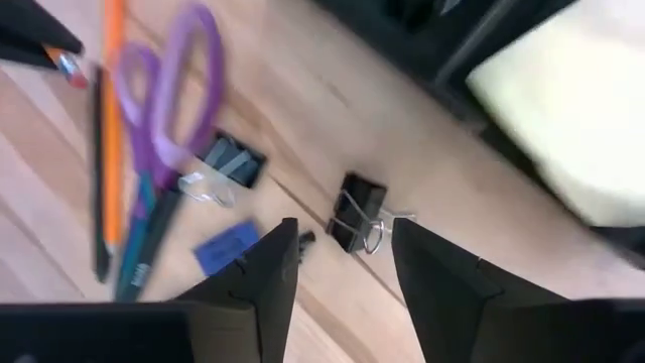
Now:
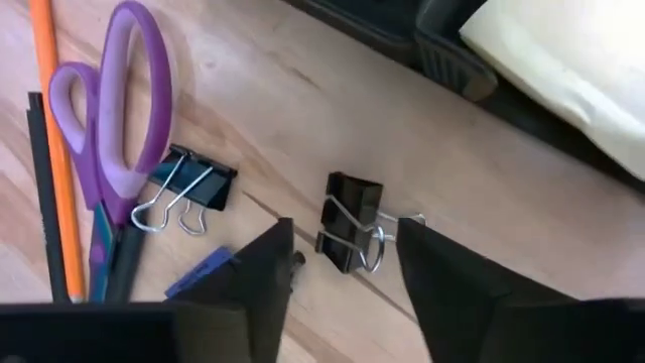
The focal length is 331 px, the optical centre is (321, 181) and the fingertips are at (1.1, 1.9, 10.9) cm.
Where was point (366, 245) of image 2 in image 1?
[368, 233]
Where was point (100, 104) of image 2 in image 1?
[157, 86]
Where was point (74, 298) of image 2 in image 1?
[110, 244]
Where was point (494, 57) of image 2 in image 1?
[491, 104]
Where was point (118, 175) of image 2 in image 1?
[165, 147]
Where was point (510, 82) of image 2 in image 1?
[498, 127]
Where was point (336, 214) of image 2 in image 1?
[346, 205]
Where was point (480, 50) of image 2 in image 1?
[481, 94]
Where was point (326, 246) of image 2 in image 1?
[334, 230]
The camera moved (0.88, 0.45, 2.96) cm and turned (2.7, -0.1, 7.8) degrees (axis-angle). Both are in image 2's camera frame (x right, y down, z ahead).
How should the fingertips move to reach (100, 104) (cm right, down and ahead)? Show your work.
In image 1: (157, 86)
Lens distortion: small
With the camera's turn undone = (157, 86) rotated by (-2.7, 0.1, -7.8) degrees = (149, 125)
Shift in x = 149 − 100 = 49 px
Pixels from centre = 149 − 321 = -172 px
Depth = (focal length × move right − pixels from centre × move ahead) / shift = (331 × 0.88 − (-172) × 2.96) / 49 = (291.28 − (-509.12)) / 49 = 800.4 / 49 = 16.3 cm
Right of the camera ≈ -11.0 cm
Down from the camera ≈ -3.9 cm
Offset = (right, down, depth) − fingertips = (-11.0, -3.9, 16.3) − (1.1, 1.9, 10.9) = (-12.1, -5.8, 5.4) cm
If I closed now, would that point be between the fingertips? no
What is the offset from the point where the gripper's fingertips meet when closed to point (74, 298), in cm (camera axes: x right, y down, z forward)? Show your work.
In image 1: (110, 244)
Lens distortion: small
With the camera's turn undone = (110, 244) rotated by (-2.7, 0.1, -7.8) degrees = (120, 289)
Shift in x = 120 − 74 = 46 px
Pixels from centre = 120 − 321 = -201 px
Depth = (focal length × move right − pixels from centre × move ahead) / shift = (331 × 0.88 − (-201) × 2.96) / 46 = (291.28 − (-594.96)) / 46 = 886.24 / 46 = 19.3 cm
Right of the camera ≈ -14.6 cm
Down from the camera ≈ 6.9 cm
Offset = (right, down, depth) − fingertips = (-14.6, 6.9, 19.3) − (1.1, 1.9, 10.9) = (-15.7, 5.0, 8.4) cm
If I closed now, would that point be between the fingertips? no
